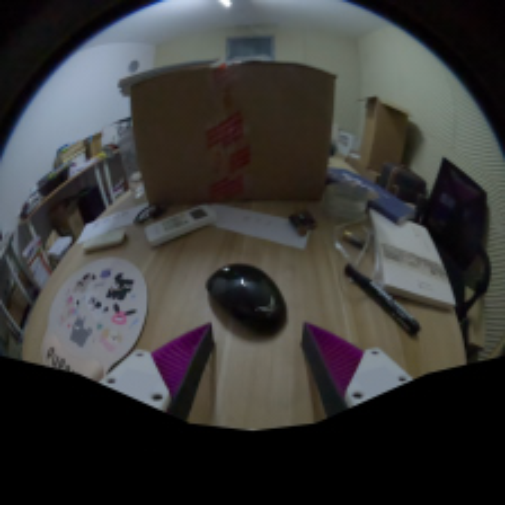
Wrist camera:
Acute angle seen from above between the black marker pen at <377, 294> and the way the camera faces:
37 deg
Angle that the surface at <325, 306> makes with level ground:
0 deg
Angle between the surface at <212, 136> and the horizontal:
89 deg
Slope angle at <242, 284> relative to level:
7 deg
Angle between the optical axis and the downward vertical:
49 deg
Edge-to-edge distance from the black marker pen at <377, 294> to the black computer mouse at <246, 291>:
0.106 m
